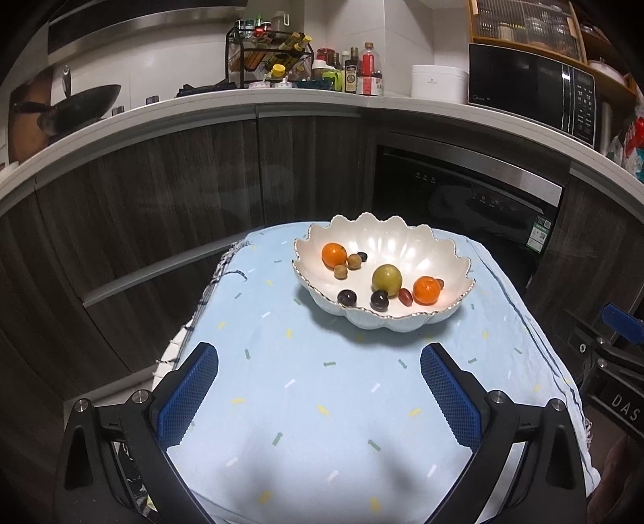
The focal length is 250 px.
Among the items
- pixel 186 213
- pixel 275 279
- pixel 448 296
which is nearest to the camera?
pixel 448 296

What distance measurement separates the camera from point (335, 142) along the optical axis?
2.217 feet

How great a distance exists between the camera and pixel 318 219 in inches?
31.13

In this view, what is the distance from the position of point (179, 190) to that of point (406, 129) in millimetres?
637

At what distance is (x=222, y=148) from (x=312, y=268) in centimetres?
37.7

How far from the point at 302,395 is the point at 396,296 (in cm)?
21.1

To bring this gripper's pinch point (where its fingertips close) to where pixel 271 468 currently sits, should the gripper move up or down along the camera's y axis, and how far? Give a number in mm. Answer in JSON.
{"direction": "down", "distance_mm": 146}

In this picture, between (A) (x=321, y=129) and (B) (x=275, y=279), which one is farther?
(A) (x=321, y=129)

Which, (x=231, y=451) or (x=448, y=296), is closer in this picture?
(x=231, y=451)

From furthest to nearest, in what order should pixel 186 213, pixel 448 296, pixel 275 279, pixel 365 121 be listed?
pixel 365 121 > pixel 186 213 > pixel 275 279 > pixel 448 296

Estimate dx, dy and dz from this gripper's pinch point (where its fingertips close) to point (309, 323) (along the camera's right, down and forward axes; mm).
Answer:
(-12, 31, 208)

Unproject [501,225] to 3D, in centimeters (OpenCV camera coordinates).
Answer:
(45.9, -12.6, 49.0)

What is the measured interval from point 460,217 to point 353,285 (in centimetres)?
42.2

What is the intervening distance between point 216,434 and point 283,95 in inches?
26.46

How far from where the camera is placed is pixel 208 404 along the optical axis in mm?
230

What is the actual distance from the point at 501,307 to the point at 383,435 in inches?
12.20

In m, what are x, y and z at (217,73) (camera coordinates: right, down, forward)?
(-0.430, -0.855, 0.725)

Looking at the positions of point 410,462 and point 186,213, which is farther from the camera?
point 186,213

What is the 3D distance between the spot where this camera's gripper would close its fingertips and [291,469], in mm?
156

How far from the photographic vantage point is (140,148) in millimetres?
378

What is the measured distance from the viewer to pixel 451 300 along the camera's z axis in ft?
1.079

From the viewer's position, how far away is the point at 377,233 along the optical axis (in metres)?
0.474

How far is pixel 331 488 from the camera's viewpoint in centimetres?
16.4

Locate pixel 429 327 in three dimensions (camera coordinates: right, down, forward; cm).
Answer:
(16.0, 7.4, 32.9)

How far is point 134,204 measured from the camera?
431 millimetres

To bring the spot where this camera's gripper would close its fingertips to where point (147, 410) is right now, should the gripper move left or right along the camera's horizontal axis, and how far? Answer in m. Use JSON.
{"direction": "left", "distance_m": 0.057}

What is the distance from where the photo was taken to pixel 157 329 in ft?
2.015
